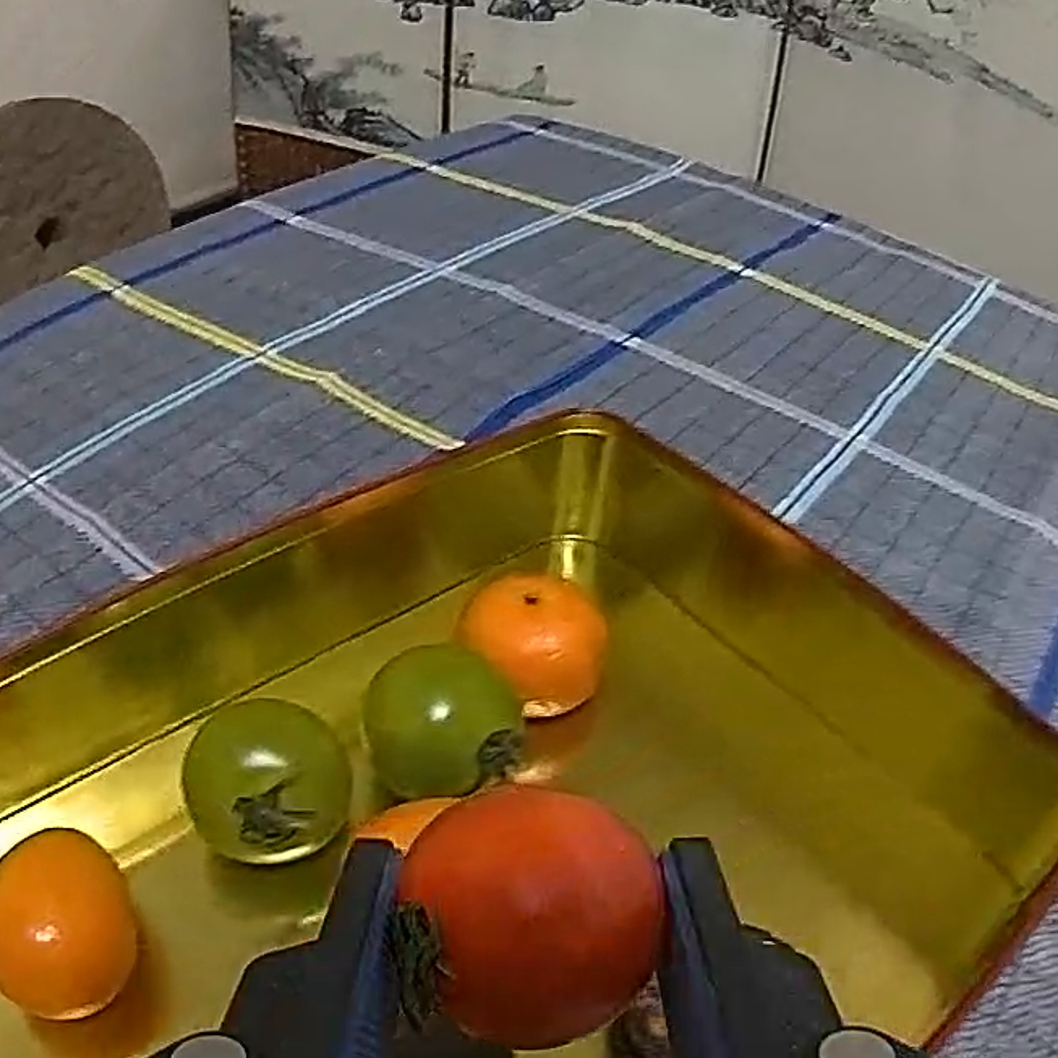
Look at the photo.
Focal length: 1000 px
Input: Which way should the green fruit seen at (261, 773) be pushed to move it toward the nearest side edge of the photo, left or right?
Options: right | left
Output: left
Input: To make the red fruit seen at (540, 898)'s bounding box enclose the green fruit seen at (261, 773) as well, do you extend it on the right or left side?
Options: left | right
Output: left
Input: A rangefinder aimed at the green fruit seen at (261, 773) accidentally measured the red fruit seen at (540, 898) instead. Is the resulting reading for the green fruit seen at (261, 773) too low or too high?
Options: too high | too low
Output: too low
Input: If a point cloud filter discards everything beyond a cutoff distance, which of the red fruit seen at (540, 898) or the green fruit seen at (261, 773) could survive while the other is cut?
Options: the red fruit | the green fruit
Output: the red fruit
